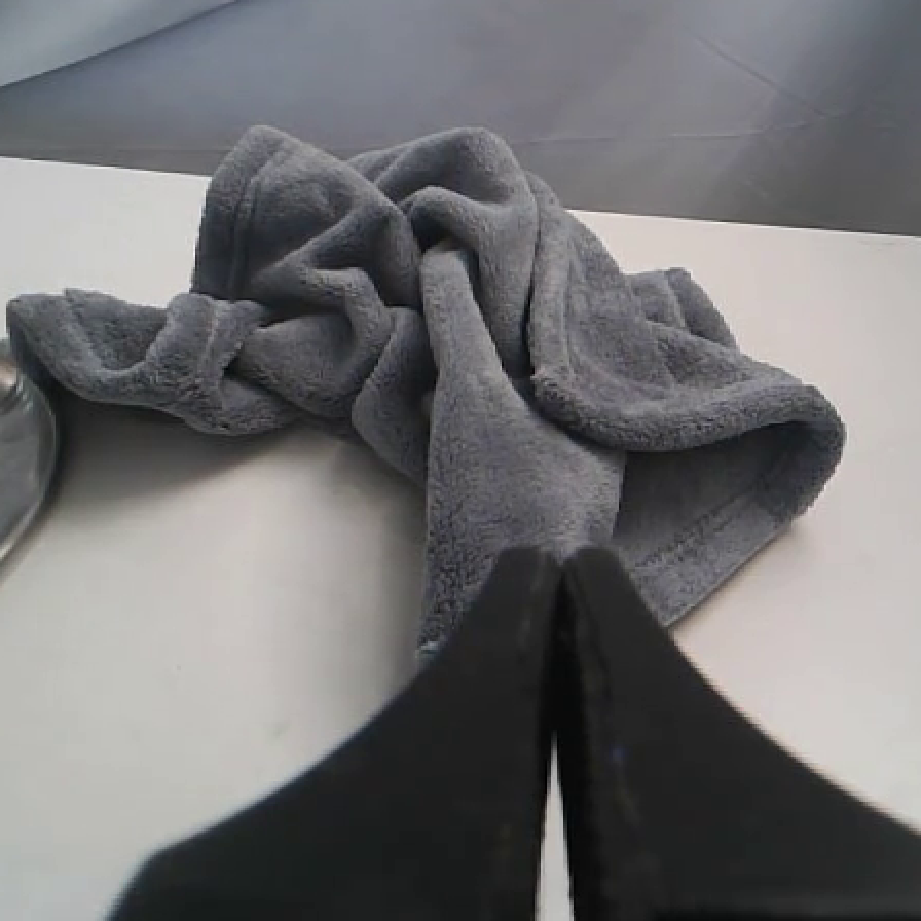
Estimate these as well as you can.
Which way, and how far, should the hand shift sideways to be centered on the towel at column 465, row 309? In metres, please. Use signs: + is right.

-0.02

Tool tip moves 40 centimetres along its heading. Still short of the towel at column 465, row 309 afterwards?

nope

